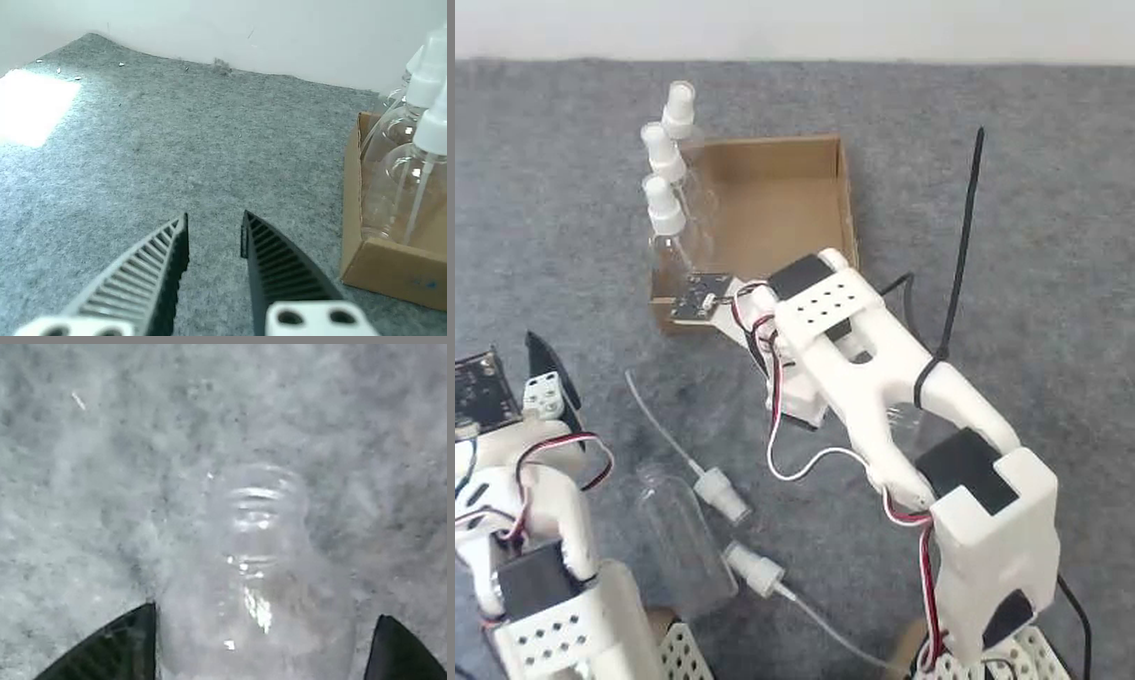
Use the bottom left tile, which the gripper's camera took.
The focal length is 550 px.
Report the point-to-point distance between the spot at column 192, row 507 and the spot at column 142, row 420. I need it in centimeters. -> Best guess: 2.3cm.
Estimate the camera's range to the spot at column 440, row 631. I need it in centimeters. -> About 14.5cm from the camera.
Identify whichever of the spot at column 258, row 381 and the spot at column 27, row 620 lies farther from the camera. -> The farther one is the spot at column 27, row 620.
The spot at column 258, row 381 from the spot at column 440, row 631, distance, in centimeters? -> About 8.2cm, straight-line.
What depth would a depth sensor at the camera report for the spot at column 142, row 420, in centimeters? -> Around 11.7cm.
Is the camera more than 27cm away from the spot at column 306, row 364? True or false? -> false
For the log: distance between the spot at column 95, row 445 and the spot at column 27, row 620, in centimeters? -> 5.5cm
